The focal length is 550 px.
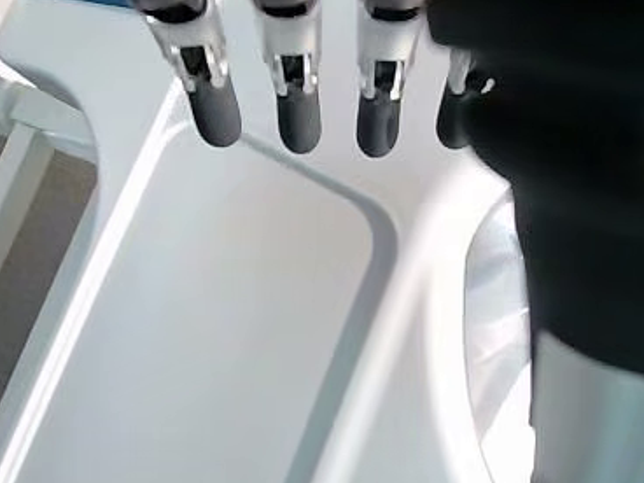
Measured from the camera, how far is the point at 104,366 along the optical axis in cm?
20.8

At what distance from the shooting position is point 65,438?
0.202 m

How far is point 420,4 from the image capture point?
5.22 inches

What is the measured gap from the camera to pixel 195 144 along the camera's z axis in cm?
23.2

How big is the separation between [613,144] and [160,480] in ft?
0.604

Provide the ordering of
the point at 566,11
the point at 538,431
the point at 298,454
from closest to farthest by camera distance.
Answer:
the point at 566,11 → the point at 538,431 → the point at 298,454

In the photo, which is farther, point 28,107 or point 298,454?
point 28,107

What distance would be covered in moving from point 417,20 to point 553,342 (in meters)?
0.096

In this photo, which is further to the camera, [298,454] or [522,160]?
[298,454]

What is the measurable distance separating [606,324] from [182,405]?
166mm

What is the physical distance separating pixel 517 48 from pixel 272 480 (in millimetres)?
159

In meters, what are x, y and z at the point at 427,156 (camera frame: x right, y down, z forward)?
(0.037, -0.029, 0.200)

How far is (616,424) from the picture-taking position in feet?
0.204

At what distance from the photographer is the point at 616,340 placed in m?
0.059

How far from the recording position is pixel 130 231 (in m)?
0.225

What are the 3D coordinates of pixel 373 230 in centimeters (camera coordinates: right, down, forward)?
(1.8, -0.3, 19.8)

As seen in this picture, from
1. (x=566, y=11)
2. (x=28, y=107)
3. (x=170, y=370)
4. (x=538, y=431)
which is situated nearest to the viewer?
(x=566, y=11)

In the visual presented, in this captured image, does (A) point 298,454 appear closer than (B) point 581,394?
No

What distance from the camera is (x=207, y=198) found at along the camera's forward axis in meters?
0.221

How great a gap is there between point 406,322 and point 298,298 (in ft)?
0.132

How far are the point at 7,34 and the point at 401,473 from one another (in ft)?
0.891

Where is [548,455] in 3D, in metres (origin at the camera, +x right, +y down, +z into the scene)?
(0.031, 0.029, 0.072)

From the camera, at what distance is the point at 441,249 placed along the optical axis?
189 millimetres
